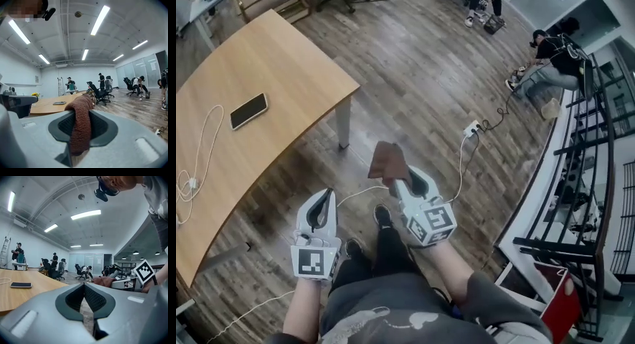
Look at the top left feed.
pixel x=54, y=81 z-depth - 4.02 metres.
how much farther pixel x=105, y=51 is than pixel x=53, y=43 - 1.87 metres.
distance from pixel x=97, y=54 to pixel x=105, y=51 - 0.75 metres.
pixel x=97, y=54 depth from viewpoint - 4.28 metres.
pixel x=54, y=81–pixel x=53, y=43 distance - 3.03 metres.
